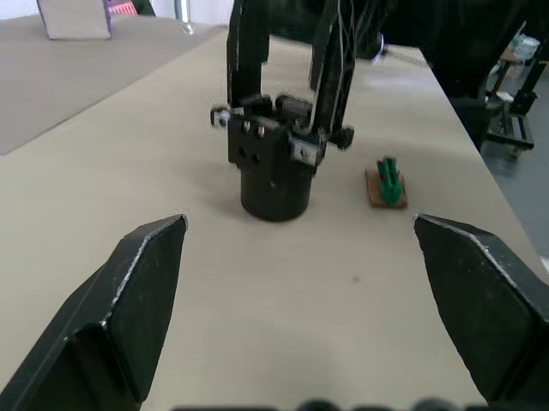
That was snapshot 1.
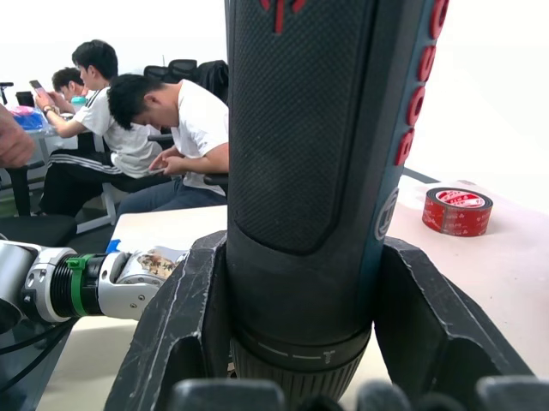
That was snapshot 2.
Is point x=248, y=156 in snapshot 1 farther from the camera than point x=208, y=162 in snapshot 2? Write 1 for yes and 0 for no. 0
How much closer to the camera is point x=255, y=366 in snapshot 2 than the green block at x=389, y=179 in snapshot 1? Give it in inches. 6.4
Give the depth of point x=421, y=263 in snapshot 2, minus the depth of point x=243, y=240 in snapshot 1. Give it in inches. -5.5
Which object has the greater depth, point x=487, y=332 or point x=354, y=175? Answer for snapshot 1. point x=354, y=175
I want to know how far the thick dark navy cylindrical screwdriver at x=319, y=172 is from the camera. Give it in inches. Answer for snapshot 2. 2.3
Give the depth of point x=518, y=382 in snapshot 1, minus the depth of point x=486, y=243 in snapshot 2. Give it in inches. -18.3
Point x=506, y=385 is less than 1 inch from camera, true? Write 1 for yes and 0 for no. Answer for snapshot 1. 0
